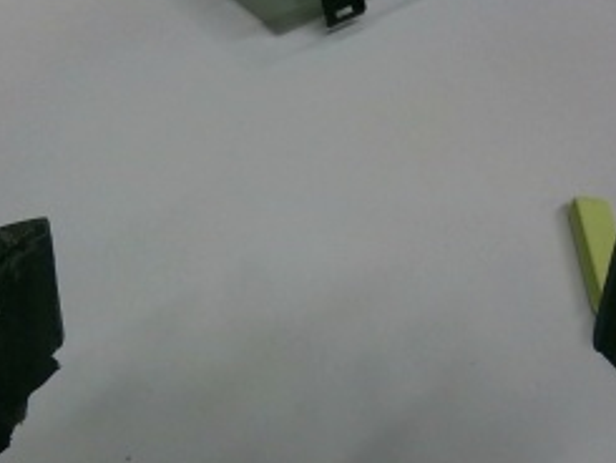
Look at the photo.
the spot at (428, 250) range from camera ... 9.1 inches
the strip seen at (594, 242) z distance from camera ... 8.9 inches
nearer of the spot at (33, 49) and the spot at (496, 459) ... the spot at (496, 459)
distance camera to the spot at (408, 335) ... 8.2 inches
